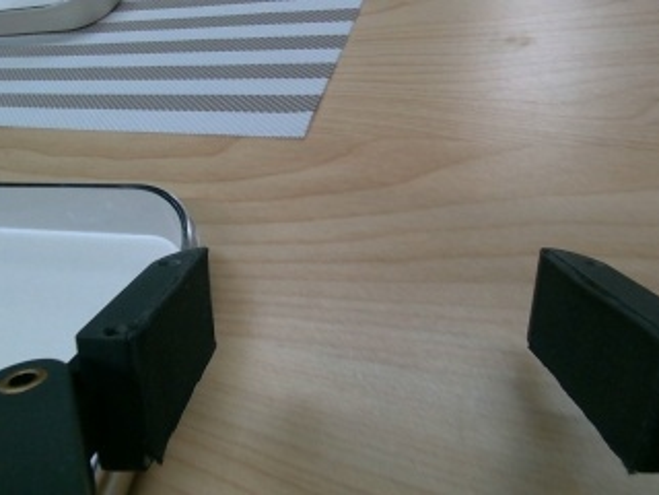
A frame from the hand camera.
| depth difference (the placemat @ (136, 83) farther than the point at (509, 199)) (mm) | 86 |
